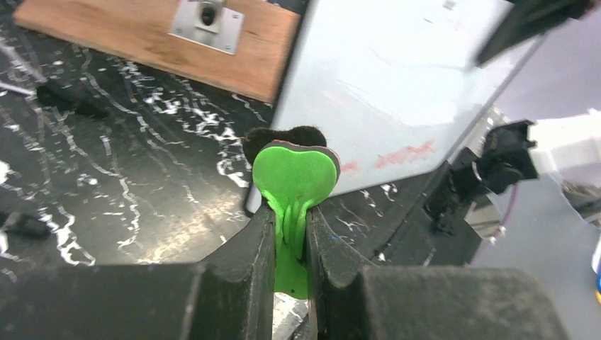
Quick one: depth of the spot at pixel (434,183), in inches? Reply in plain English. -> The z-distance from the camera to the spot at pixel (434,183) is 21.3 in.
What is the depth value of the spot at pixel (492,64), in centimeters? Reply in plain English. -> The range from the camera to the spot at pixel (492,64) is 29.2 cm.
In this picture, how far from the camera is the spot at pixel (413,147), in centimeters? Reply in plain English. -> The camera is separated from the spot at pixel (413,147) by 33.5 cm.
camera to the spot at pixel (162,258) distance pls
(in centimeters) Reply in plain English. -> The spot at pixel (162,258) has a depth from the camera of 33.7 cm.
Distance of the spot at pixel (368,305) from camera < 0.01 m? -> No.
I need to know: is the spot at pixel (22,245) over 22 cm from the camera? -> Yes.
